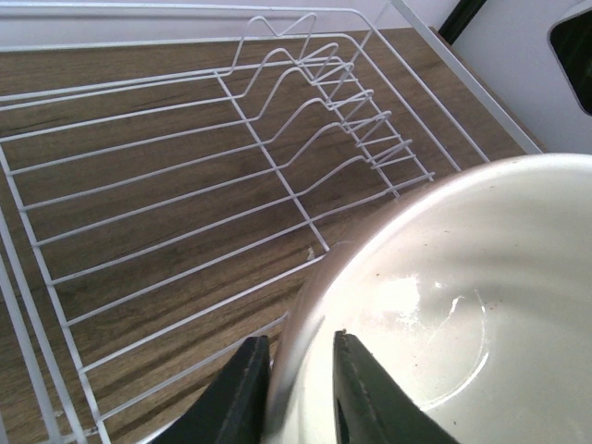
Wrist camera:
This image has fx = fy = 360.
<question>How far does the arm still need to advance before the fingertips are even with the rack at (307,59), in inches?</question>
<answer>about 16.7 in</answer>
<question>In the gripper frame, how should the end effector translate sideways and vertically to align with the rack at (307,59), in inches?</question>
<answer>right 0.3 in, then up 2.7 in</answer>
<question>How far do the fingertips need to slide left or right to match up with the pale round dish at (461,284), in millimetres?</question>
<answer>right 62 mm</answer>
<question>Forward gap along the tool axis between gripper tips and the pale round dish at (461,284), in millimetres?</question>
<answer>about 47 mm</answer>
